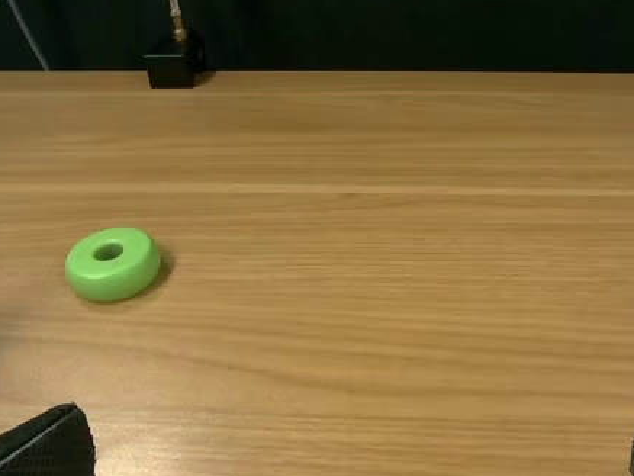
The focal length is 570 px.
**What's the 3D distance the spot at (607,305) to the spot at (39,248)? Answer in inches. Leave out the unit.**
14.1

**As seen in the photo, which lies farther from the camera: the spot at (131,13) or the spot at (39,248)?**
spot at (131,13)

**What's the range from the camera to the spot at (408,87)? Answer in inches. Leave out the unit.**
22.0

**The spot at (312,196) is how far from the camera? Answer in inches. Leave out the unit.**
16.3

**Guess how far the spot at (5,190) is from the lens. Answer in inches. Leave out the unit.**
17.6

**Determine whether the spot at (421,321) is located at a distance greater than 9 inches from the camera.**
Yes.

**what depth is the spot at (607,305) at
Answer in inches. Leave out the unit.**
12.1

